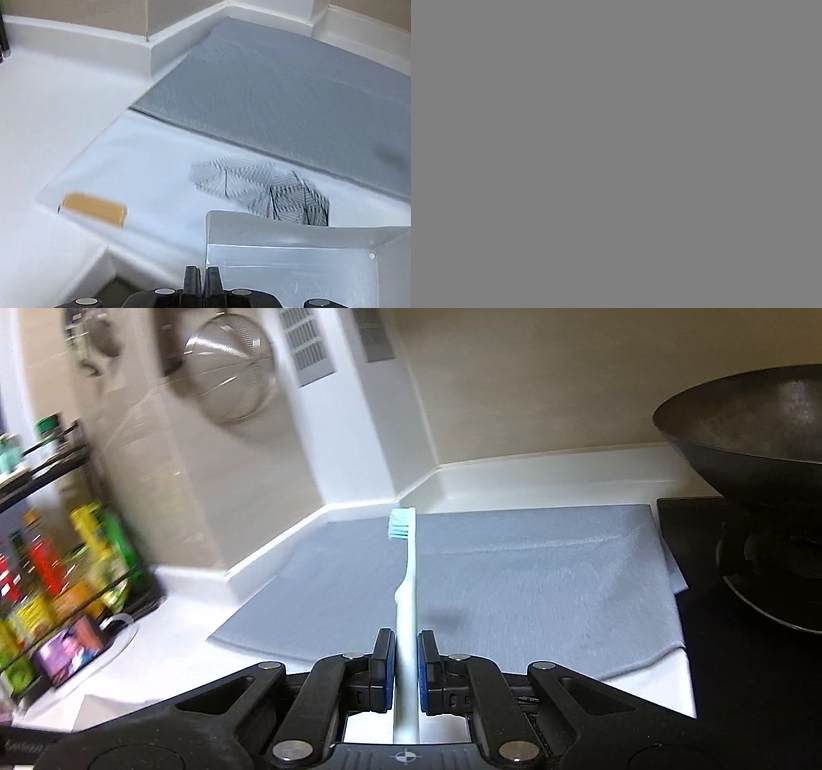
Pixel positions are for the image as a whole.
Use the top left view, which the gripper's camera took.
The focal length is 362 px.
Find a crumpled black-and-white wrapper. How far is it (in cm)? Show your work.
Pixel: (260, 187)
Edge pixels: (191, 168), (329, 208)
Apparent size = sqrt((329 - 191)^2 + (208 - 168)^2) = 144 px
Real size: about 13.0 cm
Depth = focal length * real size / apparent size = 362 * 13.0 / 144 = 32.7 cm
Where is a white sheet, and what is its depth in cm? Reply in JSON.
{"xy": [153, 175], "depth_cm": 31.9}
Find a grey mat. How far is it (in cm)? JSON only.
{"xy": [308, 98], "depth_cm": 43.7}
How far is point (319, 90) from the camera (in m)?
0.45
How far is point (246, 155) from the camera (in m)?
0.35
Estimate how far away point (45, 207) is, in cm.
30.2
